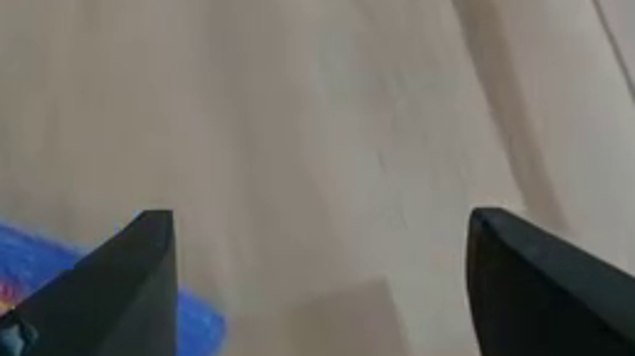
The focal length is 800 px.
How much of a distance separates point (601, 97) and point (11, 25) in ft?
0.555

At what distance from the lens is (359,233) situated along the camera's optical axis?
0.217 m

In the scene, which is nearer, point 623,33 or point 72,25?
point 72,25

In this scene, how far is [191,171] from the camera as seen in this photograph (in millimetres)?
212

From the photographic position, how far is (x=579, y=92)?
23.7 centimetres

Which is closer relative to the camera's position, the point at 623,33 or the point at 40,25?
the point at 40,25

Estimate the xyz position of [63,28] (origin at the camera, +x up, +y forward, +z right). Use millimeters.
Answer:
(41, 214, -70)

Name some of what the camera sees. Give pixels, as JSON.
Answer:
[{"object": "blue-purple candy packet", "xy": [13, 297]}]

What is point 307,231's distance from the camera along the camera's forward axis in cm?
21.4

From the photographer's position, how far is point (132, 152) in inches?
8.28

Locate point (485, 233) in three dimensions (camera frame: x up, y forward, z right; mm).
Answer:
(-7, 103, 21)

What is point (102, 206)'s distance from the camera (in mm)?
206

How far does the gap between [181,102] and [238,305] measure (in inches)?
2.20

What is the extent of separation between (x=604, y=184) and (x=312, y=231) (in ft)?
0.279

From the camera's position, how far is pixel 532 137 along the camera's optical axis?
232 millimetres

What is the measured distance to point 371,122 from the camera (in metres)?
0.224

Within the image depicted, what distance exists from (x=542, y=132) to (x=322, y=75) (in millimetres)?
65

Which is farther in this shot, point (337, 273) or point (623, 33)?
point (623, 33)
